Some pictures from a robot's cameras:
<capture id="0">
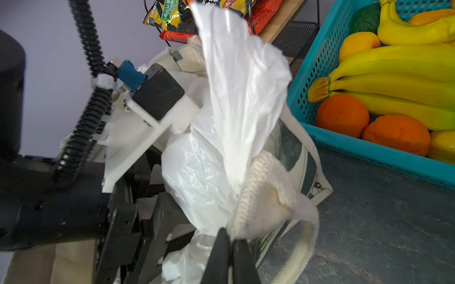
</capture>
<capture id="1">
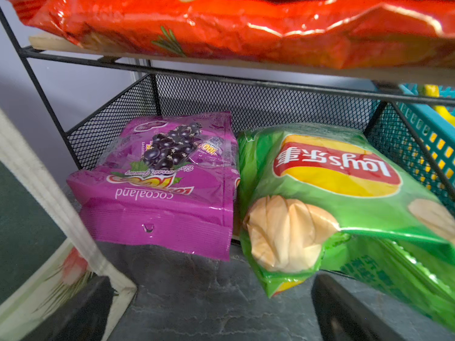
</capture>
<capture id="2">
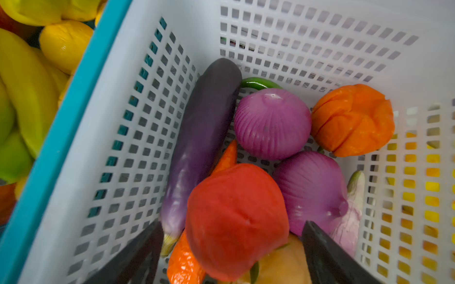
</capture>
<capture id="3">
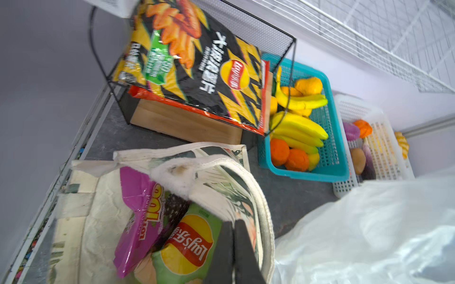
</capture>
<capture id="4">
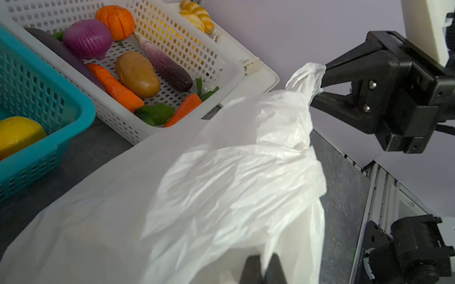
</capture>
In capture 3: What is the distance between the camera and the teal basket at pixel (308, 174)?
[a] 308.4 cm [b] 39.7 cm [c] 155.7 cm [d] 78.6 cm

b

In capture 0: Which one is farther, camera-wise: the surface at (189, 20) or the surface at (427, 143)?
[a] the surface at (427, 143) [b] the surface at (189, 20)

b

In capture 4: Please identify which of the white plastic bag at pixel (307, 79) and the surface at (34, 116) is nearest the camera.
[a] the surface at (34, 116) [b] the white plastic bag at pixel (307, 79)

b

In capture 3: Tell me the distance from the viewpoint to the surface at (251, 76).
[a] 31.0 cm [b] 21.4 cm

a

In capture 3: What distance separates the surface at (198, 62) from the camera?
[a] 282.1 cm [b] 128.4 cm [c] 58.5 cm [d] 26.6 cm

d

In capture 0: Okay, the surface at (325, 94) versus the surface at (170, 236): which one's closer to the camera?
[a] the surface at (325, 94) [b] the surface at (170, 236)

b

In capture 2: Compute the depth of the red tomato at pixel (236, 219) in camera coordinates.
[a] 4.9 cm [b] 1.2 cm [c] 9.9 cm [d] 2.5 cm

c

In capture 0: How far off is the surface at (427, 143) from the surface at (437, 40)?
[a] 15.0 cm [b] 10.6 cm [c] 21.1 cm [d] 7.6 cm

a

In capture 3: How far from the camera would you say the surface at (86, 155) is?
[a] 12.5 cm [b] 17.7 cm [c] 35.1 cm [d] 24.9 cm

c

